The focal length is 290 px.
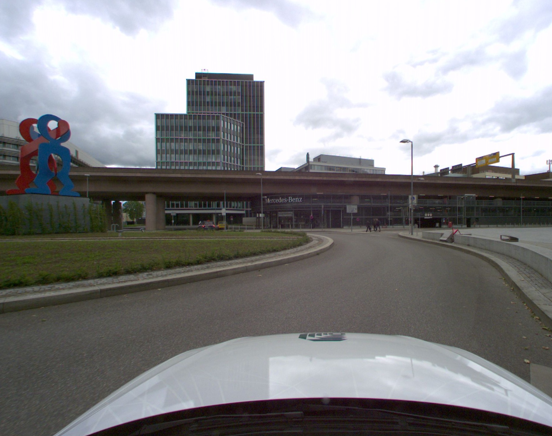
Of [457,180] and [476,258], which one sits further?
[457,180]

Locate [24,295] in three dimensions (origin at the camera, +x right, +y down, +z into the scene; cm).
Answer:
(-465, 146, 617)

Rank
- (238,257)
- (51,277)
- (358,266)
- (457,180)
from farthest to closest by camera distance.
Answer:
(457,180), (238,257), (358,266), (51,277)

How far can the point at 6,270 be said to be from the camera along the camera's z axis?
798 centimetres

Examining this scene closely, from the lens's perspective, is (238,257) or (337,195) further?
(337,195)

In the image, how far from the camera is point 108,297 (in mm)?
6125

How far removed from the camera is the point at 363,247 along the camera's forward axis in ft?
49.3

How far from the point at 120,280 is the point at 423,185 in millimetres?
70343

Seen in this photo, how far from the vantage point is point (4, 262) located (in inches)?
347

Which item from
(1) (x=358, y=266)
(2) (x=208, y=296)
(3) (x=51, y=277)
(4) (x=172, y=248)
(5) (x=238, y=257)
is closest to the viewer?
(2) (x=208, y=296)

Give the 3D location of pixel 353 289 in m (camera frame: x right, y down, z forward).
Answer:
(1.76, 1.57, 6.16)

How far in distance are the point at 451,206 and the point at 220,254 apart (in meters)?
72.0

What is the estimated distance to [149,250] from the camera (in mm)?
11159

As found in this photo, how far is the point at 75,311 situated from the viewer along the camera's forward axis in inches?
212

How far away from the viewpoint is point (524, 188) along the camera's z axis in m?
67.3

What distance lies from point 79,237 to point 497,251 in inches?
811

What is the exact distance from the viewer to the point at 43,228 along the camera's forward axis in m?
18.5

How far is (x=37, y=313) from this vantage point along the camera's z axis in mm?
5318

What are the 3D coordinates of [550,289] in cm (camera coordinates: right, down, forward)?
(539, 140, 483)

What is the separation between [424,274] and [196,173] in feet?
183

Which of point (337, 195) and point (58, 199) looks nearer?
point (58, 199)

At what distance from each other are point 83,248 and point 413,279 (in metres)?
11.0

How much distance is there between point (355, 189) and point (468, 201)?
2660 centimetres
